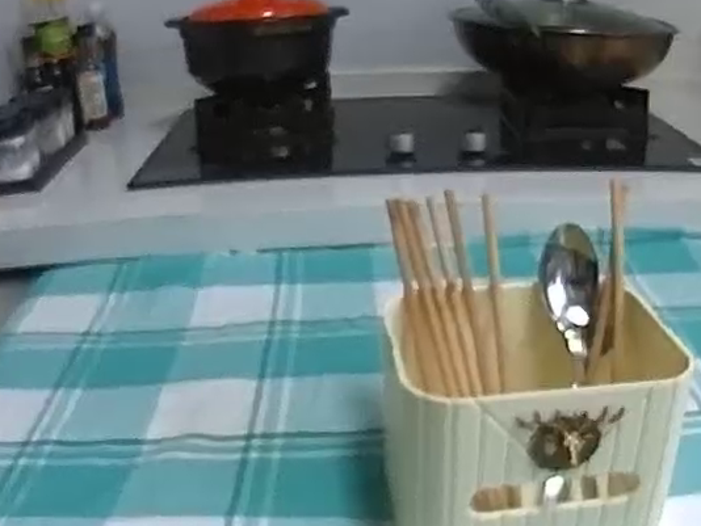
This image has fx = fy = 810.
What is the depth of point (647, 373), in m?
0.457
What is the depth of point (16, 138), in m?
0.907
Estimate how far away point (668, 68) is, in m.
1.312
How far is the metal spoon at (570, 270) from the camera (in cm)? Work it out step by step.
Real size ≈ 8.1 cm
Edge pixels: (570, 223), (570, 354)
Apparent size = 354 − 223 = 131 px
Distance = focal length × real size ÷ apparent size = 810 × 8.1 ÷ 131 = 50.1 cm
